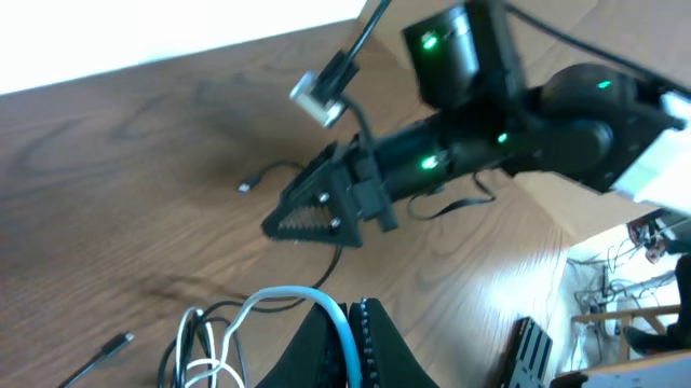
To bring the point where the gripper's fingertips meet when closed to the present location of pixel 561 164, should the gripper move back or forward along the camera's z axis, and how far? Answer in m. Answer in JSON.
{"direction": "forward", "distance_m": 0.126}

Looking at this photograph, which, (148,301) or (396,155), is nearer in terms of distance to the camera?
(396,155)

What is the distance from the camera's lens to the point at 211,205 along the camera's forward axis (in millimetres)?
471

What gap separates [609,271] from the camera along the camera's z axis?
2517 millimetres

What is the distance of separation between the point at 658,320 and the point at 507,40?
2.284 m

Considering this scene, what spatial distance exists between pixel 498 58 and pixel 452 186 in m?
0.540

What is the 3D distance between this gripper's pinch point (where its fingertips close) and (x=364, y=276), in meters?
0.443

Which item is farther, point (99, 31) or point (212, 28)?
point (212, 28)

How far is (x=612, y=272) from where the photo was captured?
8.299 feet

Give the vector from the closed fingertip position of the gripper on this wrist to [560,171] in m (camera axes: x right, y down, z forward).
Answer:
(0.138, -0.048, 0.129)

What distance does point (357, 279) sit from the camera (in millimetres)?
518

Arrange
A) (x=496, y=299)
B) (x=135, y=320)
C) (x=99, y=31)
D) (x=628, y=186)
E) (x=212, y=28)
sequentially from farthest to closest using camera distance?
1. (x=496, y=299)
2. (x=212, y=28)
3. (x=99, y=31)
4. (x=135, y=320)
5. (x=628, y=186)

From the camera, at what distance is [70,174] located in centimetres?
40.7

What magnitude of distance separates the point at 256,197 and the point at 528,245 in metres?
0.601

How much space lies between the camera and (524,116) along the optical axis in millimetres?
226

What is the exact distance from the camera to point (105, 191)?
1.365ft

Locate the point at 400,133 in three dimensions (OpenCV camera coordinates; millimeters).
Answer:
(41, -49, 279)

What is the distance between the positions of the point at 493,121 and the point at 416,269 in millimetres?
375

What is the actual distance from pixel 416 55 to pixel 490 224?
1.919ft

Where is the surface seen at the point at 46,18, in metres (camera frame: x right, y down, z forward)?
(-0.343, -0.200, 0.395)

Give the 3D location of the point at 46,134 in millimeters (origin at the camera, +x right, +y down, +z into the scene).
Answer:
(-362, -73, 417)

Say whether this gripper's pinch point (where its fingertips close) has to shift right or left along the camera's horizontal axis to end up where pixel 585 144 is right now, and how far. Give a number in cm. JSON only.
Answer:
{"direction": "right", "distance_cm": 14.3}

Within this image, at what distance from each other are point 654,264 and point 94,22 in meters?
3.888

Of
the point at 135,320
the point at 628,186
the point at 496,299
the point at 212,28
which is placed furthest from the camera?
the point at 496,299

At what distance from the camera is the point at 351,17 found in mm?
916

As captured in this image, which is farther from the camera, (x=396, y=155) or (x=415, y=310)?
(x=415, y=310)

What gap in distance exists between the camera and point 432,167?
0.264 meters
